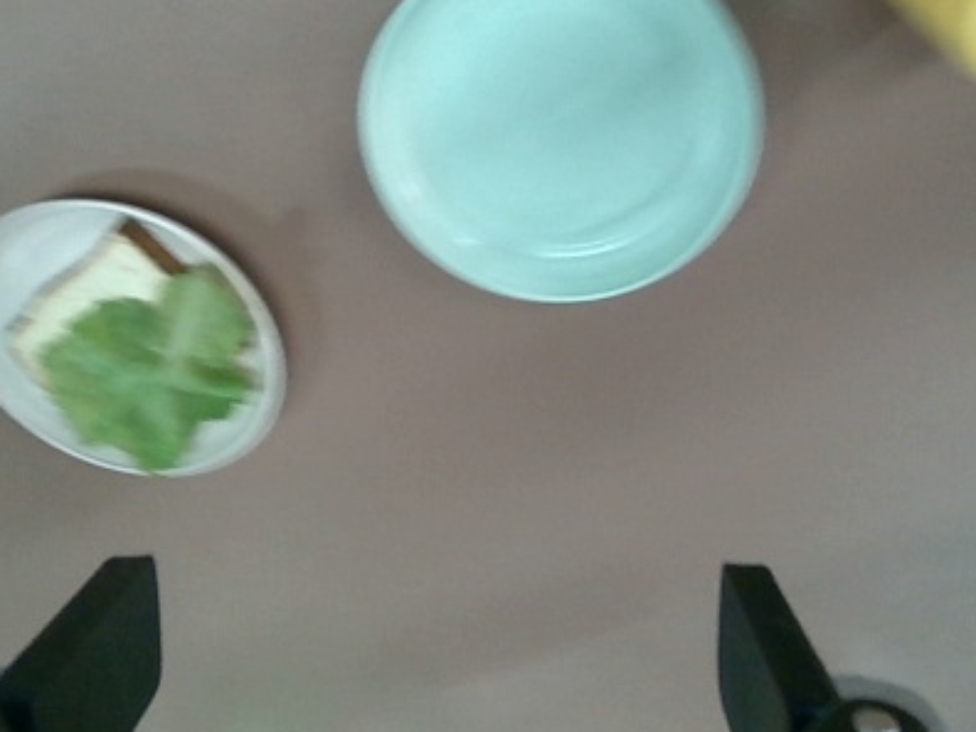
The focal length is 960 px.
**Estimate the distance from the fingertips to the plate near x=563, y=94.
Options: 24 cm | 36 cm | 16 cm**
36 cm

